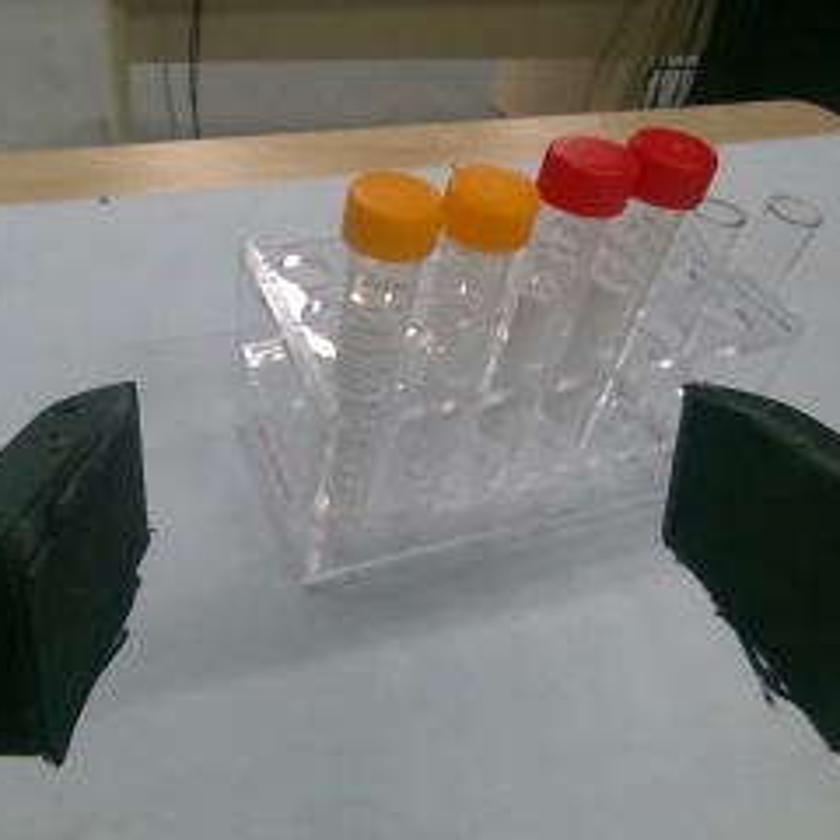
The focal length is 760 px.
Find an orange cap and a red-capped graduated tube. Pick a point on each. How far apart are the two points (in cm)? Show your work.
Orange cap: pixel (393, 201), depth ≈ 15.9 cm
Red-capped graduated tube: pixel (677, 159), depth ≈ 17.2 cm
Difference across the image ≈ 6.7 cm
Depth difference = 17.2 − 15.9 = 1.3 cm
Distance = √(difference across the image² + depth difference²) = √(6.7² + 1.3²) = 6.8 cm
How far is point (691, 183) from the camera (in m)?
0.173
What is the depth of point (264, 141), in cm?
49.0
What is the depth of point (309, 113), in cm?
215.3
